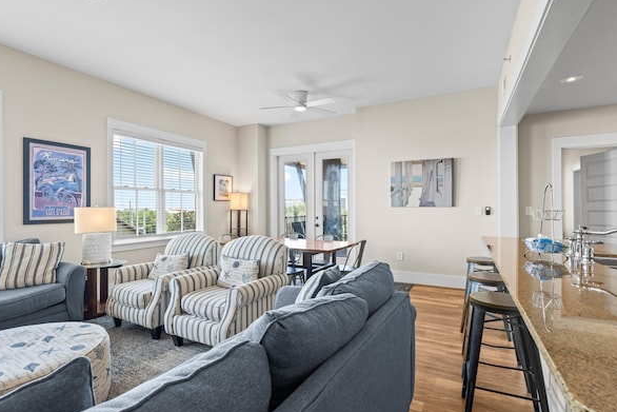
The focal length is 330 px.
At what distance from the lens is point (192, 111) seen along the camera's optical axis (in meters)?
5.41

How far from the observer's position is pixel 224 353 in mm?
774

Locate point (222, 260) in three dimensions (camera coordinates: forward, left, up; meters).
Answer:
(3.10, 0.82, -0.52)

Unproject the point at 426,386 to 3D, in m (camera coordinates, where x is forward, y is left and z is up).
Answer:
(2.14, -0.79, -1.20)

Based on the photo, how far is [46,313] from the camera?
2.82m

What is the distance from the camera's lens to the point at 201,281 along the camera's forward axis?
293cm

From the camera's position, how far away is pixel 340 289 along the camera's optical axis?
4.56 feet

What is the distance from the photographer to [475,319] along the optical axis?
177cm

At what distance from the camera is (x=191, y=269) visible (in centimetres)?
318

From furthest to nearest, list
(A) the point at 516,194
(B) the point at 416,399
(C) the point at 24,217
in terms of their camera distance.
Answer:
(A) the point at 516,194 → (C) the point at 24,217 → (B) the point at 416,399

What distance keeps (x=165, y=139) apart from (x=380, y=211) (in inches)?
137

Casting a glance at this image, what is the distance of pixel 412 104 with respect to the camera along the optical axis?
4944mm

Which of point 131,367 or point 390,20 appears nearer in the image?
point 131,367

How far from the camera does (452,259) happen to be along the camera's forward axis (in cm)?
468

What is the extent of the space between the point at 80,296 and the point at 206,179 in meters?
2.93

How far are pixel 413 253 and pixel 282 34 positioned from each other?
3.49 m

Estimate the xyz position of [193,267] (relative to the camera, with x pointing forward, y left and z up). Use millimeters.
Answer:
(3359, 1189, -632)

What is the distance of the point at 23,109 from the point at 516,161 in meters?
5.66

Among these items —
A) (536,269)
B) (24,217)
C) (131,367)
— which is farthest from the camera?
(24,217)

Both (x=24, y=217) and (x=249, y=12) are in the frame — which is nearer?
(x=249, y=12)

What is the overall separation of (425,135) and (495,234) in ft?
5.57

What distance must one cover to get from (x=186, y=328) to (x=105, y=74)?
10.6 ft

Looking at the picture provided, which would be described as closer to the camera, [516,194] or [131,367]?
[131,367]
